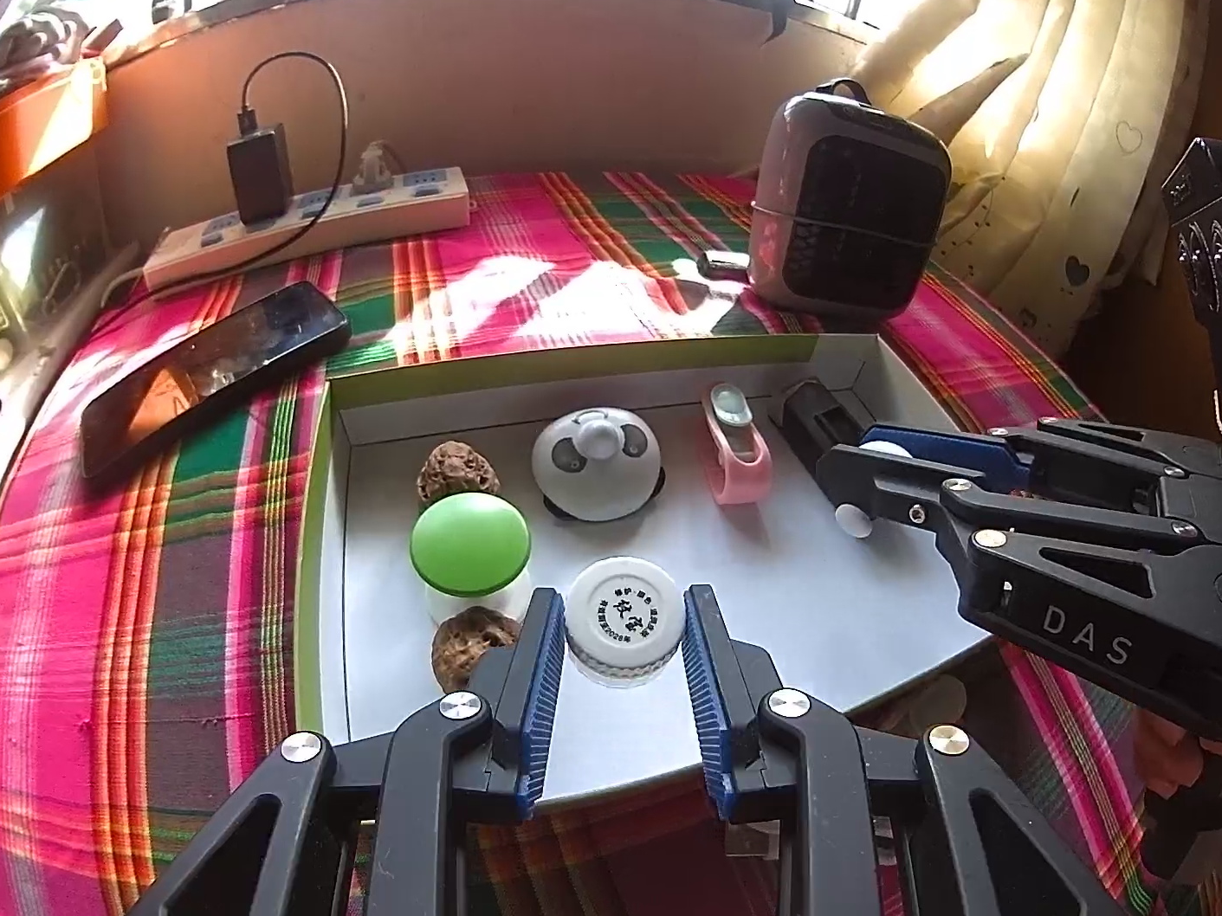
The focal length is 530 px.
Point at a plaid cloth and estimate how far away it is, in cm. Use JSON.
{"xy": [574, 899], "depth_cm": 10.5}
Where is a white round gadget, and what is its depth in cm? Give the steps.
Location: (598, 466)
Endpoints: (534, 478), (659, 451)
Size in pixels = sqrt((659 - 534)^2 + (478 - 451)^2) = 128 px
Real size ≈ 4.4 cm
Depth = focal length * real size / size in pixels = 530 * 4.4 / 128 = 18.2 cm
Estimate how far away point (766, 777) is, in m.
0.067
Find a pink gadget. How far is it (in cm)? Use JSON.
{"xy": [738, 461], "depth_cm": 18.4}
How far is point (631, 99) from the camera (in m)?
0.433
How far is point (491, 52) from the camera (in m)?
0.366
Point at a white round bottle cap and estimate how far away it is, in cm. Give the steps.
Location: (622, 603)
Endpoints: (565, 620), (683, 614)
Size in pixels = sqrt((683 - 565)^2 + (620 - 614)^2) = 118 px
Real size ≈ 2.5 cm
Depth = focal length * real size / size in pixels = 530 * 2.5 / 118 = 11.2 cm
